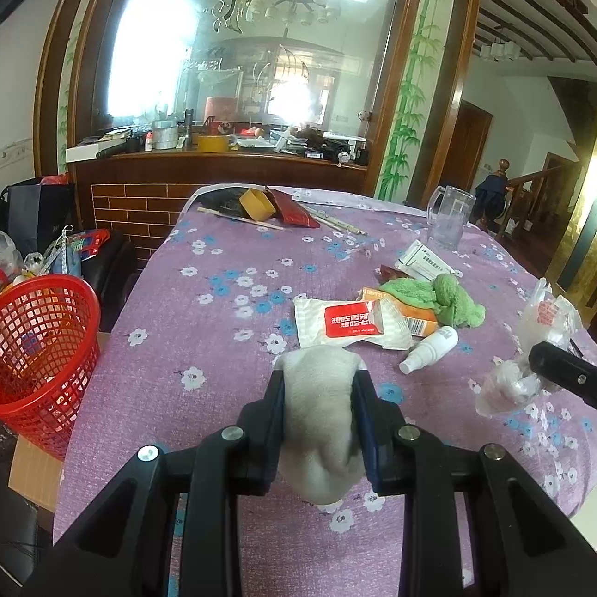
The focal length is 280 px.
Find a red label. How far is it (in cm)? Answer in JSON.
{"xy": [351, 322], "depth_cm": 29.9}
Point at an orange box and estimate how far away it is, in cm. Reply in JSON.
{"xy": [420, 320], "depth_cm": 33.2}
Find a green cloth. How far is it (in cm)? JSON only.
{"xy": [439, 299], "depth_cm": 36.0}
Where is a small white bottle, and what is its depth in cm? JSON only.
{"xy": [429, 348], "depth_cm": 29.2}
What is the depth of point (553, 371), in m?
0.113
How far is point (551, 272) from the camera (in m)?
1.646
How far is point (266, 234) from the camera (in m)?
0.503
